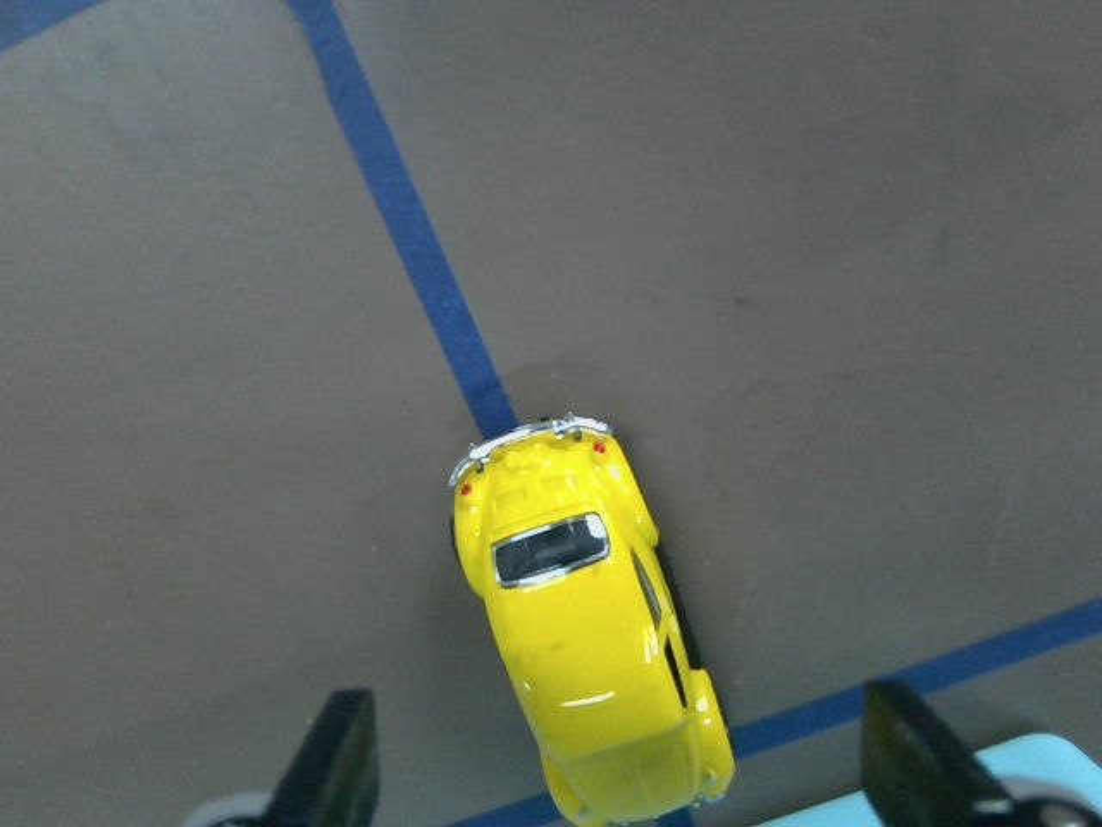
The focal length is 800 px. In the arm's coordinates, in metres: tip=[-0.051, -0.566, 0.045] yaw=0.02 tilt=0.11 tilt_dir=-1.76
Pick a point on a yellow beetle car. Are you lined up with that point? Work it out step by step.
Yellow beetle car: at (581, 631)
Spot straight below the gripper: (612, 673)
Offset right in the image ≈ -0.007 m
Offset up in the image ≈ 0.009 m
Image right, in the arm's axes = (cos(yaw), sin(yaw)) = (cos(0.02), sin(0.02)) = (1.000, 0.020)
Image up, in the arm's axes = (-sin(yaw), cos(yaw)) = (-0.020, 1.000)
Move = offset right · image right + offset up · image up = -0.007 · (1.000, 0.020) + 0.009 · (-0.020, 1.000) = (-0.007, 0.009) m
New position = tip + move = (-0.051, -0.566) + (-0.007, 0.009) = (-0.058, -0.557) m
Length of the move = √((-0.007)² + 0.009²) = 0.011 m
Lined up (within 0.02 m)? 0.011 < 0.02, so yes
